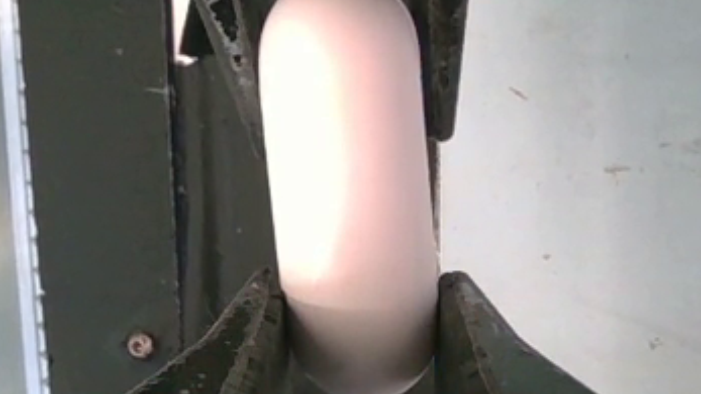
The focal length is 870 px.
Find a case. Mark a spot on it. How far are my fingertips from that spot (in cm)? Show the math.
Where the fingertips would meet: at (364, 288), depth ≈ 14.9 cm
Case: at (348, 182), depth ≈ 12.3 cm
Forward = object depth - fingertip depth = 12.3 - 14.9 = -2.6 cm
Right of the fingertips ≈ -0.2 cm
Down from the fingertips ≈ -1.8 cm
Distance = √(forward² + right² + down²) = √((-2.6)² + (-0.2)² + (-1.8)²) = 3.2 cm
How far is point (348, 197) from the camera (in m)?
0.123
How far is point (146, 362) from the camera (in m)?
0.324
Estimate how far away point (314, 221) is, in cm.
12.5
